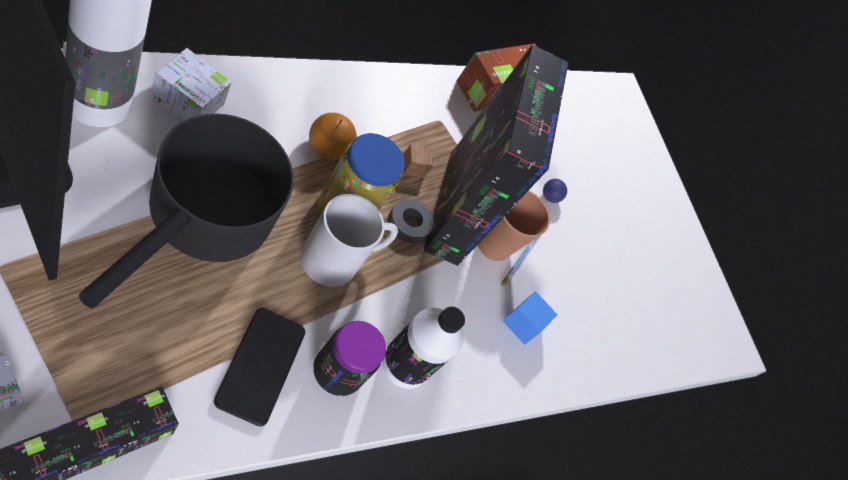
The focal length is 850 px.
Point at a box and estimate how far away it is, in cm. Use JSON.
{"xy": [499, 156], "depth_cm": 104.7}
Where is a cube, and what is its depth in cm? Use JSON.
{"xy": [530, 318], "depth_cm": 119.5}
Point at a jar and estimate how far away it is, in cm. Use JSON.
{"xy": [349, 358], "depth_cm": 100.2}
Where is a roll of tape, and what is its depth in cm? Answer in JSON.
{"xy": [415, 212], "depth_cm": 124.7}
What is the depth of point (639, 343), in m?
1.314
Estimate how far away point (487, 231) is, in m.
1.162
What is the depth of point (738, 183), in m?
3.118
